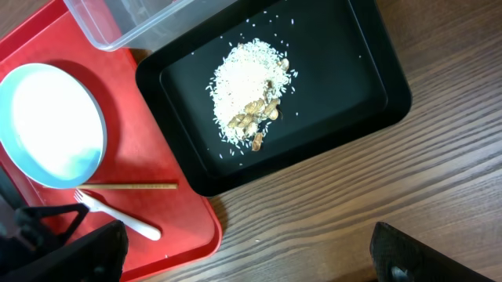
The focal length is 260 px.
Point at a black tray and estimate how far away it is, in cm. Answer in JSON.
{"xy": [351, 98], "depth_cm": 29.8}
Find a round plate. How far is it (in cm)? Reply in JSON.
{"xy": [52, 128], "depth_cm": 38.5}
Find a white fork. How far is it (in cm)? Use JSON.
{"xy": [145, 229], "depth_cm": 39.0}
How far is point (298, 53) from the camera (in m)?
0.297
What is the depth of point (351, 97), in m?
0.297
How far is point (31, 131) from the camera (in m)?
0.394
